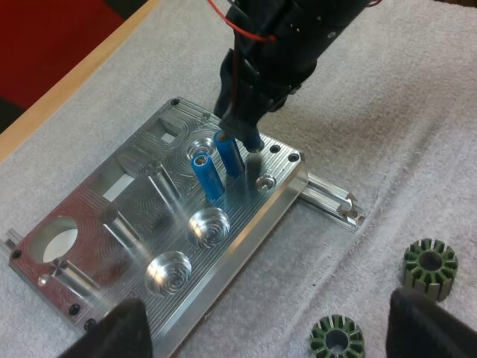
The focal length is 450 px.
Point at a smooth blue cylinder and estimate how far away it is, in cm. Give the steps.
Position in the image: (203, 164)
Edge pixels: (198, 181), (216, 172)
Apparent size = √((216 - 198)² + (181 - 172)²) = 20 px
Real size ≈ 1.8 cm
Distance from the camera = focal length · real size / apparent size = 450 · 1.8 / 20 = 40.5 cm
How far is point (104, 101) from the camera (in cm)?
63.1
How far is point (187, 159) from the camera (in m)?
0.455
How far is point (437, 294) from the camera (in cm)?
36.2
